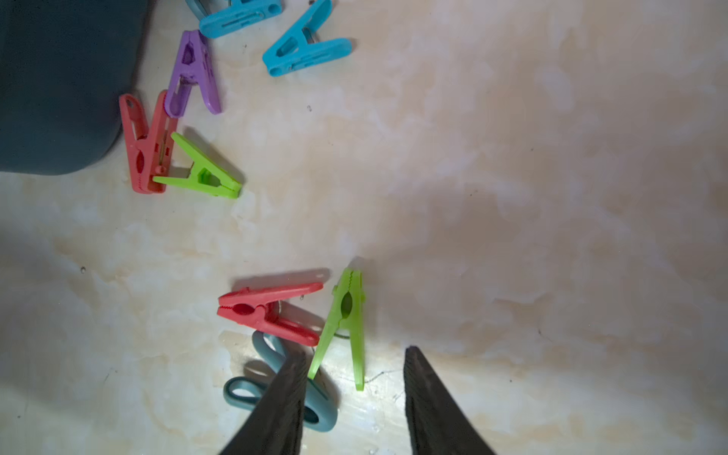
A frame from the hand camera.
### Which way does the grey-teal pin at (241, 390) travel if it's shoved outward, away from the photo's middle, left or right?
left

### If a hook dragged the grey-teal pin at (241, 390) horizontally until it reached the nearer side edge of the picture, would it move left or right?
left

